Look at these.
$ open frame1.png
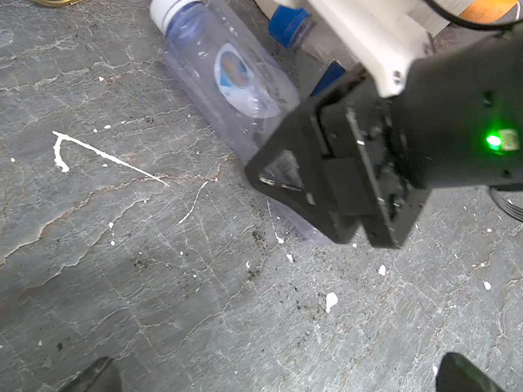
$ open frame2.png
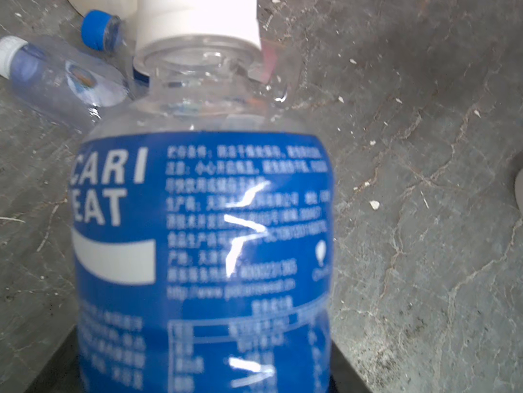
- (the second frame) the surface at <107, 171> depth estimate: 6 cm
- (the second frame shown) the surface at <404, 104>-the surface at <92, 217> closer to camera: the surface at <92, 217>
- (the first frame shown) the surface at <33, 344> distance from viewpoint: 16 cm
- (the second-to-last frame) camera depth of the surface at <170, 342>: 18 cm
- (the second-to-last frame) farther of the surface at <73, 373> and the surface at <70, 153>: the surface at <70, 153>
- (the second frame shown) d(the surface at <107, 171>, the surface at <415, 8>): 44 cm
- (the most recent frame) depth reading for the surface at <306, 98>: 31 cm
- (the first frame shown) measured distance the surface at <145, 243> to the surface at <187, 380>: 7 cm
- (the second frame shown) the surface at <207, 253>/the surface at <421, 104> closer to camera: the surface at <207, 253>
